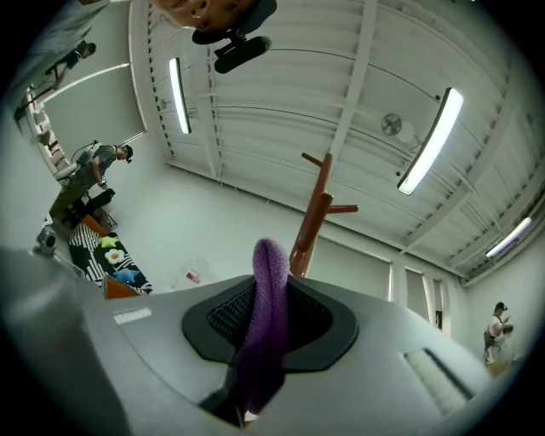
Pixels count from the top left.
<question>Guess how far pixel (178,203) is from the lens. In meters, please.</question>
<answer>Around 2.009 m</answer>
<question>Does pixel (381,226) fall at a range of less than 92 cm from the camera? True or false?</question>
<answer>False</answer>
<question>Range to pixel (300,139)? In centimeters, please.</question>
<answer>Around 141.4 cm</answer>
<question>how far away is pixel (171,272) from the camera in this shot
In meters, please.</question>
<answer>Around 1.294 m</answer>
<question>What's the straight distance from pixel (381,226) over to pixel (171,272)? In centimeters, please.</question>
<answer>Around 309.4 cm</answer>
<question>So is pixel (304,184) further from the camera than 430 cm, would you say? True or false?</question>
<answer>False</answer>
